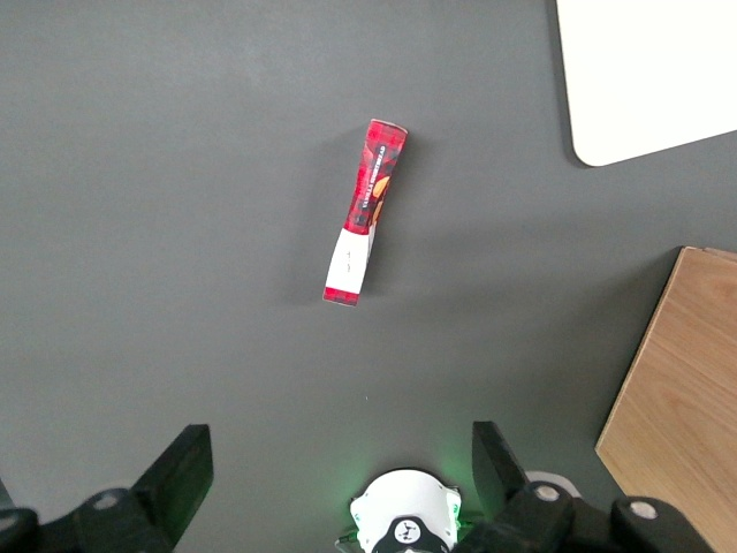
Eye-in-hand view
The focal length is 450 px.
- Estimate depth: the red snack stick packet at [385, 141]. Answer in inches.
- 18.3 inches.
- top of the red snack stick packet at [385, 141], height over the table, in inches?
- 4.2 inches.
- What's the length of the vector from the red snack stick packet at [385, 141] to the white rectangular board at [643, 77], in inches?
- 13.3 inches.
